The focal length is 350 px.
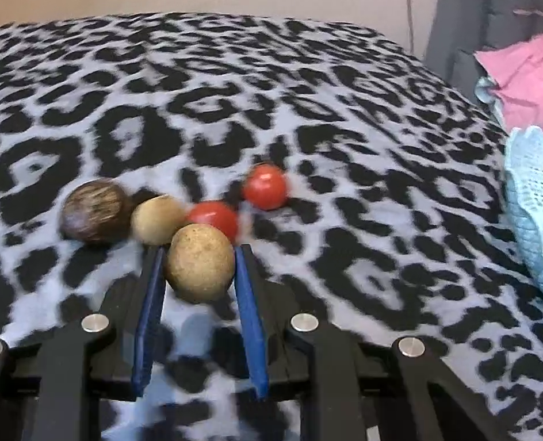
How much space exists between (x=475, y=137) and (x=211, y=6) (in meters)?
0.977

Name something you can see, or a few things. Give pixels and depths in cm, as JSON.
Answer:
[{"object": "tan fruit", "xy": [200, 260], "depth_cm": 11.3}, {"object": "dark brown fruit", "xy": [94, 211], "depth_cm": 16.5}]

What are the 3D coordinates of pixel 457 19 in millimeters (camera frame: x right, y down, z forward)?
(781, -730, 1096)

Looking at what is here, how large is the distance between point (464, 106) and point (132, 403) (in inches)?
17.73

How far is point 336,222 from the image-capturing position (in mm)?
220

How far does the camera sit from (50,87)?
0.822ft

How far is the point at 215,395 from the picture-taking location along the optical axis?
13.9 cm

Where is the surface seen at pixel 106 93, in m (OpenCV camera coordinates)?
(-0.135, -0.104, 0.256)

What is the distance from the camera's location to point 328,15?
1096 millimetres

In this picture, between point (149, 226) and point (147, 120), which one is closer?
point (149, 226)

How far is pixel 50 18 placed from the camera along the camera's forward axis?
85.3 centimetres

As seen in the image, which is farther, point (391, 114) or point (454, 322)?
point (391, 114)

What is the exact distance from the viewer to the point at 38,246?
162 millimetres

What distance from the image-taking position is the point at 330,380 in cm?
6.8

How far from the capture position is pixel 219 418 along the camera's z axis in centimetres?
13.3

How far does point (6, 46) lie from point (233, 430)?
0.454m

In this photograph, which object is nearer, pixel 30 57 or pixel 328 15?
pixel 30 57

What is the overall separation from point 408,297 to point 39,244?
0.683 feet
